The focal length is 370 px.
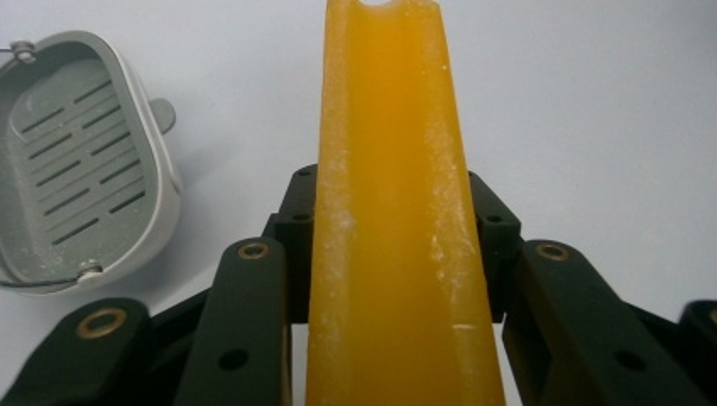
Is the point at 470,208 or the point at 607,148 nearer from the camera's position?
the point at 470,208

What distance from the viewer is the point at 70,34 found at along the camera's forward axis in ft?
0.593

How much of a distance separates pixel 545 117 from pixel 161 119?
0.767ft

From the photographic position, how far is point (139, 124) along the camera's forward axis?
0.166 metres

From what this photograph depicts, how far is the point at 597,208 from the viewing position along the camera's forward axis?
0.228 m

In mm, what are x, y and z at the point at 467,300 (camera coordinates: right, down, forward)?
(21, 19, 70)

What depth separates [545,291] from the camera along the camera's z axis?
0.064m

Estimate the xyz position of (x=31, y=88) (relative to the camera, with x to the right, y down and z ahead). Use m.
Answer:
(-0.170, -0.059, 0.190)

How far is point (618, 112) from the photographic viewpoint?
0.253 metres

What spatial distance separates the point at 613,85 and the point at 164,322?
1.019 ft

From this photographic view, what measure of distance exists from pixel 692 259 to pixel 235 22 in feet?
1.087

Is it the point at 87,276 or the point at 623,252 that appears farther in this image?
the point at 623,252

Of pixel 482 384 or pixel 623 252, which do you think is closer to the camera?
pixel 482 384

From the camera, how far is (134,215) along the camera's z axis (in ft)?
0.551

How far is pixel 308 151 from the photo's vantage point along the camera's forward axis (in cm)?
22.6

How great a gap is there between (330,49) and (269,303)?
70 millimetres

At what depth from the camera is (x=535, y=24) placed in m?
0.272
